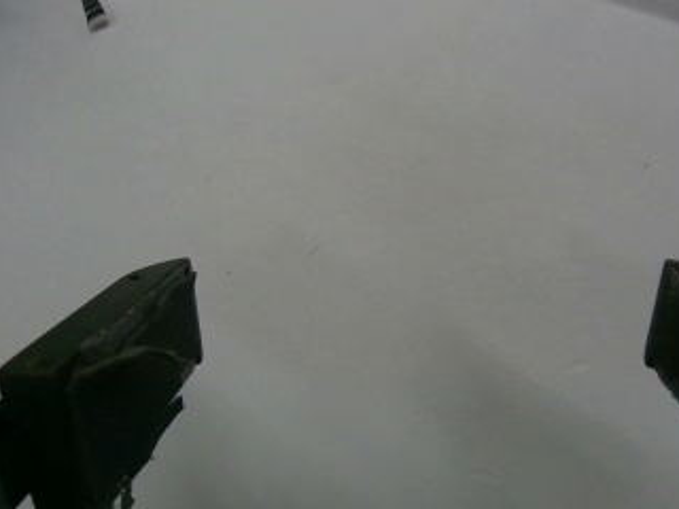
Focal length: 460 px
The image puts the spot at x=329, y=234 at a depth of 17.2 cm.
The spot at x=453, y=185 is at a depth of 17.2 cm.
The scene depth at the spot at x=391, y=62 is 20.2 cm.
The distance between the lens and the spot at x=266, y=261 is 17.1 cm.
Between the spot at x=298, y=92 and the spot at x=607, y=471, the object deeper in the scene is the spot at x=298, y=92.
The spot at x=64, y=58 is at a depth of 23.9 cm.
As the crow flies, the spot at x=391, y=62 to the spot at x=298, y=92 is 4.3 cm.
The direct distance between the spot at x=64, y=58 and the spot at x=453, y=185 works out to 20.4 cm.
